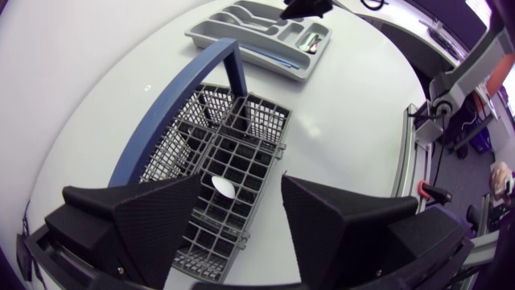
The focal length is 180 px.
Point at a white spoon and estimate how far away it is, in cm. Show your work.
Location: (223, 187)
Edges: (211, 180), (235, 192)
Span in the image = √((235 − 211)² + (192 − 180)²) = 27 px
True span ≈ 2.4 cm
Distance = focal length × true span ÷ span in the image = 180 × 2.4 ÷ 27 = 16.0 cm
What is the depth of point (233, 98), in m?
0.23
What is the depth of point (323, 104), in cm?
36.8
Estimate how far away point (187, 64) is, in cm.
12.3
